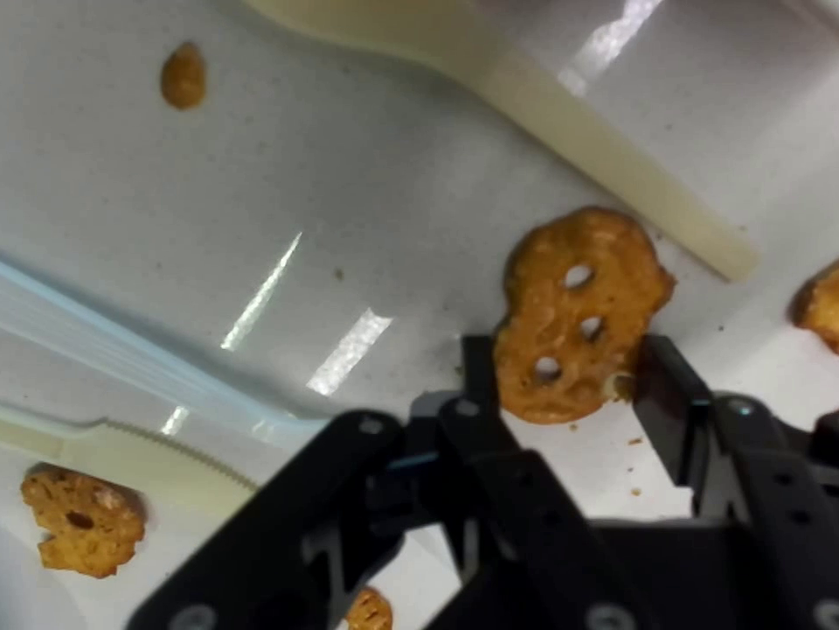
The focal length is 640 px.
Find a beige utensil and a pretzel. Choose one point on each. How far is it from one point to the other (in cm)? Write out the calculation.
Beige utensil: pixel (428, 31), depth ≈ 13.2 cm
Pretzel: pixel (595, 239), depth ≈ 15.1 cm
Offset in the image plane ≈ 5.6 cm
Depth offset = 15.1 - 13.2 = 1.9 cm
Total distance = √(offset in the image plane² + depth offset²) = √(5.6² + 1.9²) = 5.9 cm
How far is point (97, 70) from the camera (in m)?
0.134
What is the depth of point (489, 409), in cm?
12.6
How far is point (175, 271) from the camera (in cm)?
15.5
